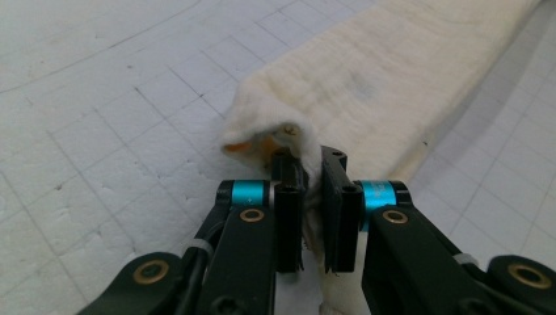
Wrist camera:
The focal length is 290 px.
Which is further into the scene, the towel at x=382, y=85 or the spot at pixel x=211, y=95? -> the spot at pixel x=211, y=95
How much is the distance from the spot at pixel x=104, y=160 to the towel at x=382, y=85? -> 0.116 m
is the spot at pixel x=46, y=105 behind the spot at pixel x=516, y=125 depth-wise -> no
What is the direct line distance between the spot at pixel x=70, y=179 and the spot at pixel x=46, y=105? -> 0.041 m
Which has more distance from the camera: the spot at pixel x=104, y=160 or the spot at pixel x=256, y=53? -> the spot at pixel x=256, y=53
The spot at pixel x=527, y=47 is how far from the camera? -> 0.182 m
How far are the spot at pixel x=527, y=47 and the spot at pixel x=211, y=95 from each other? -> 0.202 m
